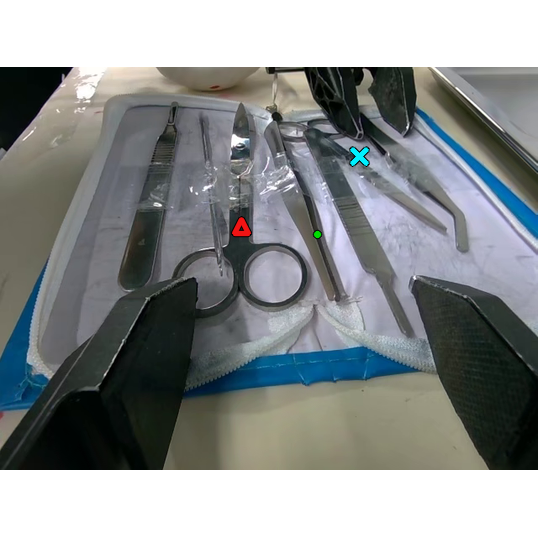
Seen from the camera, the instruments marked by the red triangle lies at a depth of 119mm.
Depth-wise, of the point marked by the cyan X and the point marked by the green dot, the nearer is the point marked by the green dot.
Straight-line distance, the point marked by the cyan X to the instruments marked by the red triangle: 70mm.
